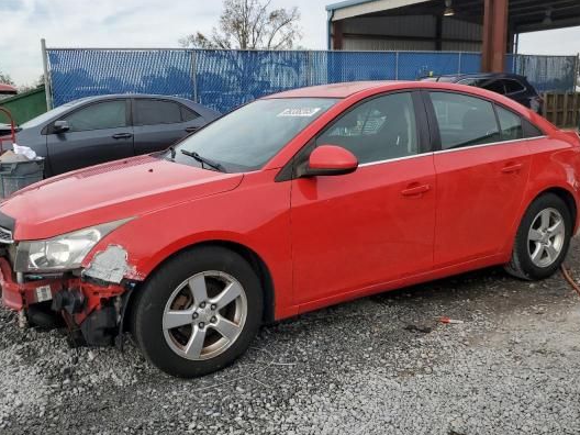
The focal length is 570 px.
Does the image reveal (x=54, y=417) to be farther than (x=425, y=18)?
No

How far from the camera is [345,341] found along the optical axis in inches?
138

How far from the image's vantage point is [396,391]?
294 centimetres

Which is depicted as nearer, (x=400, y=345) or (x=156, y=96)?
(x=400, y=345)

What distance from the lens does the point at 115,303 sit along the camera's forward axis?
2.87 meters

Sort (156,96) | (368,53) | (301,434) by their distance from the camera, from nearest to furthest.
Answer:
(301,434)
(156,96)
(368,53)

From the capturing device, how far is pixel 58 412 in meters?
2.81

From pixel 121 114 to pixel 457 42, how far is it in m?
26.2

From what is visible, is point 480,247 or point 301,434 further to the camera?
point 480,247

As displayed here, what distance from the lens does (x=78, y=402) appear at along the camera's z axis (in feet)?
9.51

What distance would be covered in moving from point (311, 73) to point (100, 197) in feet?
43.4

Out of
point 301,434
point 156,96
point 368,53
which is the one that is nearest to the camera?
point 301,434

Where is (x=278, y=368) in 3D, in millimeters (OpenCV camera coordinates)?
(-65, 845, 3203)

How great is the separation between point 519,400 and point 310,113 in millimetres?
2015

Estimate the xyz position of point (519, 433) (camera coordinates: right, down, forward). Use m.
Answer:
(1.03, 0.98, 2.58)

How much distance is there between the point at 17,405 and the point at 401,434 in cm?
190

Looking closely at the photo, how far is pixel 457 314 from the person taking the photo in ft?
12.9

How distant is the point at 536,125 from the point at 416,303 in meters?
1.68

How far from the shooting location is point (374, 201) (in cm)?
349

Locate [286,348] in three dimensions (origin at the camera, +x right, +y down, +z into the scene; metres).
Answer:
(-0.02, 0.79, 3.44)

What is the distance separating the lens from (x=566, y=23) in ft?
93.8

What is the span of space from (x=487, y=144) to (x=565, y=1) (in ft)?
77.4

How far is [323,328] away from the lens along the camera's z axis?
12.1ft
